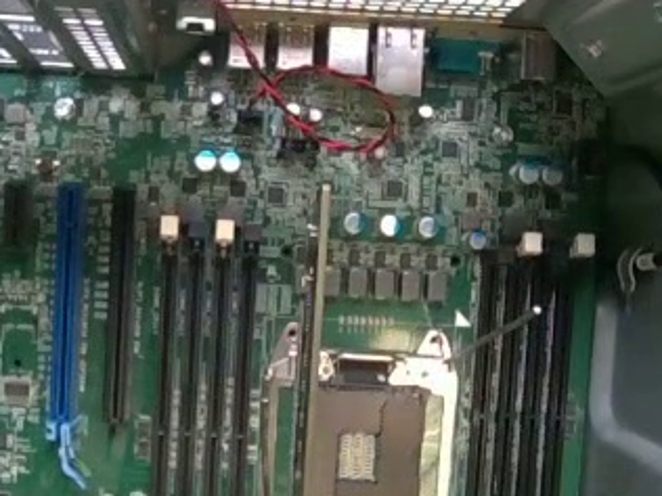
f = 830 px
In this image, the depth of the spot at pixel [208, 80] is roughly 32.1 cm.
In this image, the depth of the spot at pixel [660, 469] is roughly 29.5 cm.
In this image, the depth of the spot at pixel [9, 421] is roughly 31.0 cm.
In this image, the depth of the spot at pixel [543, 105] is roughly 34.1 cm.
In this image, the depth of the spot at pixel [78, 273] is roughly 31.0 cm.
